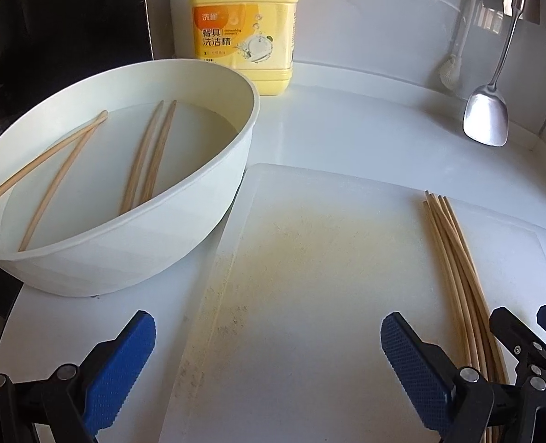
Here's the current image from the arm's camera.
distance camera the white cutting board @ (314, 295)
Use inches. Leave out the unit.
6.7
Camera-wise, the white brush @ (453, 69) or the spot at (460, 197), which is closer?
spot at (460, 197)
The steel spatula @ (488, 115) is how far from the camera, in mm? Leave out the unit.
322
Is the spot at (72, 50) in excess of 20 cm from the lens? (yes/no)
yes
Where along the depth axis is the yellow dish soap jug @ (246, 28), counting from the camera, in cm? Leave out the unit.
29.9
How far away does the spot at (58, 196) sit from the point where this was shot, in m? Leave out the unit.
0.205
